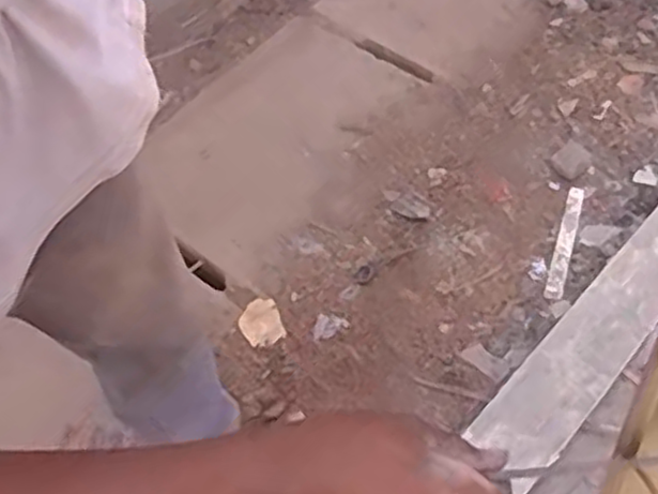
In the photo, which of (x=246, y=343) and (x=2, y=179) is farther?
(x=246, y=343)

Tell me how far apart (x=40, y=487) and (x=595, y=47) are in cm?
140.8

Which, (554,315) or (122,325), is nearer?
(122,325)

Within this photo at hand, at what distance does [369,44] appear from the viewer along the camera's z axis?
1.62 metres

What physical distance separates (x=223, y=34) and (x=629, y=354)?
43.27 inches

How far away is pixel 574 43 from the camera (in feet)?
4.98

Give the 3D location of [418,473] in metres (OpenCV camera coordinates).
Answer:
(0.046, 0.114, 0.382)

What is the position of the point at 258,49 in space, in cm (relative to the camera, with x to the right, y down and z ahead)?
(-14.6, -42.5, 166.8)

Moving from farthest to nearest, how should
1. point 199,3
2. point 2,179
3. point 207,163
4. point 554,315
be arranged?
point 199,3
point 207,163
point 554,315
point 2,179

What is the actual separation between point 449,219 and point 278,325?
337 mm

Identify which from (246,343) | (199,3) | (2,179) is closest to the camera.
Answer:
(2,179)

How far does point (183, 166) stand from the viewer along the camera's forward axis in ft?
4.94

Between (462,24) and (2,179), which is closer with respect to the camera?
(2,179)

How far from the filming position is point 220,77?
1.63 metres

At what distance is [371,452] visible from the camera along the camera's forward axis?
0.39m

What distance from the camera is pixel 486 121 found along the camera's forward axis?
4.751 feet

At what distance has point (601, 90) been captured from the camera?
1.41 meters

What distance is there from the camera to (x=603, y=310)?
1096 mm

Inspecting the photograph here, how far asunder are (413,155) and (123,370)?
0.75m

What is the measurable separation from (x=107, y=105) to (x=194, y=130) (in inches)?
41.74

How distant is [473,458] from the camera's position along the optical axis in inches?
16.01

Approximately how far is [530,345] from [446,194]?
33.9 cm

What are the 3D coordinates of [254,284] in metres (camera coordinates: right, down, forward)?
(-0.123, 0.063, 1.331)
